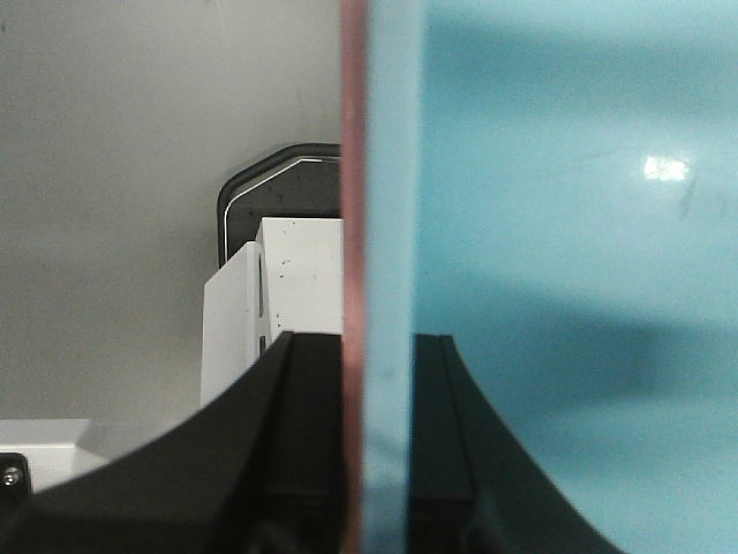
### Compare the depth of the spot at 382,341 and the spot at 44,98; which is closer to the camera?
spot at 382,341

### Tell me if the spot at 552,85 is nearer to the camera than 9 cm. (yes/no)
no

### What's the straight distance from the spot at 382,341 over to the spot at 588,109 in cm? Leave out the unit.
12.5

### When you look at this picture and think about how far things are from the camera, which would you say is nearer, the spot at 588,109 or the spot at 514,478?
spot at 514,478

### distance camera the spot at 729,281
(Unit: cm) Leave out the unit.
18.9

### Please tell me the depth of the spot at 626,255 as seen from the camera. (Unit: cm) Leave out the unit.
18.4

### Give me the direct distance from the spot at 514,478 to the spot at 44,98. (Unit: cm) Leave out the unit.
103.6

